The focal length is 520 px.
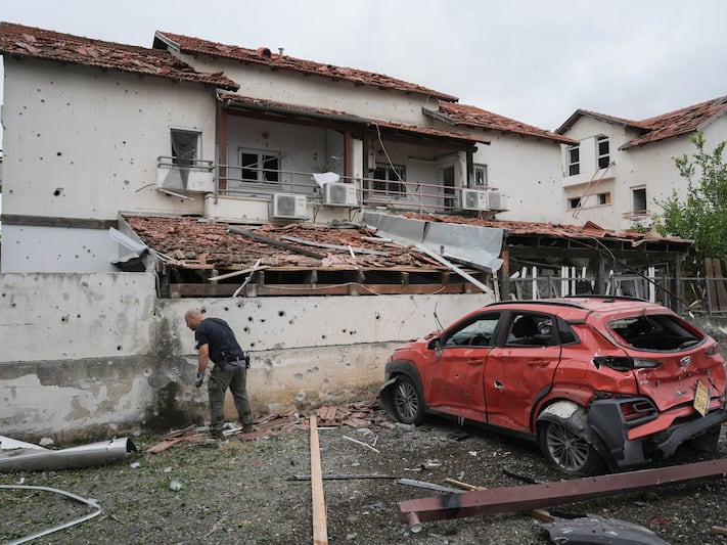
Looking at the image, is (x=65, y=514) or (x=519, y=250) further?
(x=519, y=250)

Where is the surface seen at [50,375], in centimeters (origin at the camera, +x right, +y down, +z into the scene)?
(-408, 135, 677)

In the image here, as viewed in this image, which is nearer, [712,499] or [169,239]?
[712,499]

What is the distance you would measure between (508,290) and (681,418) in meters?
5.88

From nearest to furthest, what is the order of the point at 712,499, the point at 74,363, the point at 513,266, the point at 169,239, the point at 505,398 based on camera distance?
1. the point at 712,499
2. the point at 505,398
3. the point at 74,363
4. the point at 169,239
5. the point at 513,266

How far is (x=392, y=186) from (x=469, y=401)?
455 inches

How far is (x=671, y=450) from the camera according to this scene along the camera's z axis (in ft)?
14.9

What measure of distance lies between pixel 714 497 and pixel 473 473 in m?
2.09

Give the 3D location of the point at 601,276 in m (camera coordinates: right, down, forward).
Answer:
(5.47, 0.09, 11.79)

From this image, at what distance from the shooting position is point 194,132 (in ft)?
43.3

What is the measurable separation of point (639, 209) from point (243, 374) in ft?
78.8

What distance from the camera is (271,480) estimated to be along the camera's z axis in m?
5.40

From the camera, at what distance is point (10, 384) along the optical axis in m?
6.56

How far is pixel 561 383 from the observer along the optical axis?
503 cm

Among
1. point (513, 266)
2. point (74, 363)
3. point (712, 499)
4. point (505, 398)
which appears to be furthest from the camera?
point (513, 266)

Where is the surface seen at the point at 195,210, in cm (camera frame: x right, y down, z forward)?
(-416, -155, 1285)

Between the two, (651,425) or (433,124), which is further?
(433,124)

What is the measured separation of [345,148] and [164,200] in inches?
205

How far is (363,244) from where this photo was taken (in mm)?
11297

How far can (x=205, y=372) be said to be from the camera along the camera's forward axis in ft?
23.2

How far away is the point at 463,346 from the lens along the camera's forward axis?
6.34 metres

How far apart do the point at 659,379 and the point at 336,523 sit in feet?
10.3

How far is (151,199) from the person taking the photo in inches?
489
